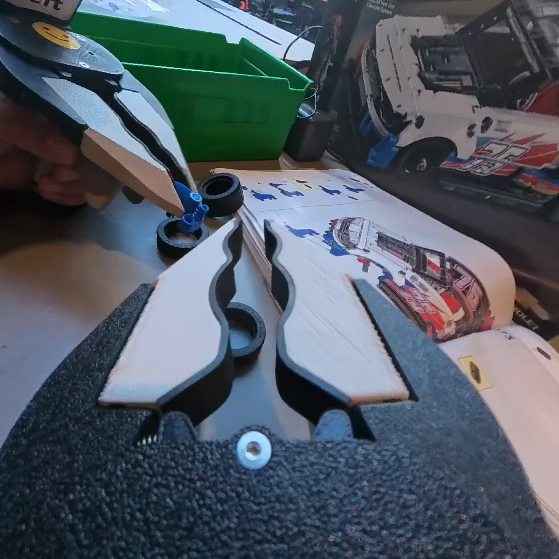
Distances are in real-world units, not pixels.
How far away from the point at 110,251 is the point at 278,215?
0.149m

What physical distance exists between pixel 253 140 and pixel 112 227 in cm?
20.3

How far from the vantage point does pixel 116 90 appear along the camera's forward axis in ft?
0.614

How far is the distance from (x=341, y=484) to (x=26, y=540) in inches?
1.78

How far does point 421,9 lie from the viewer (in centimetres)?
30.4

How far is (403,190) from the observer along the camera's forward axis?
369 millimetres

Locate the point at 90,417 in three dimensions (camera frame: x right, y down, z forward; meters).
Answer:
(-0.037, 0.027, 0.060)

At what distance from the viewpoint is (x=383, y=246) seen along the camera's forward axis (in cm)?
26.1

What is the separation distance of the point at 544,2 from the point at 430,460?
341 mm

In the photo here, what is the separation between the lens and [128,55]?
0.378 metres

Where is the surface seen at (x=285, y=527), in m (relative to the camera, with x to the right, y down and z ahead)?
(0.001, 0.035, 0.047)

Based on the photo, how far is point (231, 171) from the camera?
343 mm

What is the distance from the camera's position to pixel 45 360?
0.556 feet

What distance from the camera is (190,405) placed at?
68 millimetres

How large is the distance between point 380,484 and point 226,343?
41mm

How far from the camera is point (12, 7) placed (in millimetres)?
158

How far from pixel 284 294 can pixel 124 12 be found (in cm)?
69.5

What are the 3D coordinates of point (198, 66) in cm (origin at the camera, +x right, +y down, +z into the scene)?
(-12.4, -32.5, 43.1)
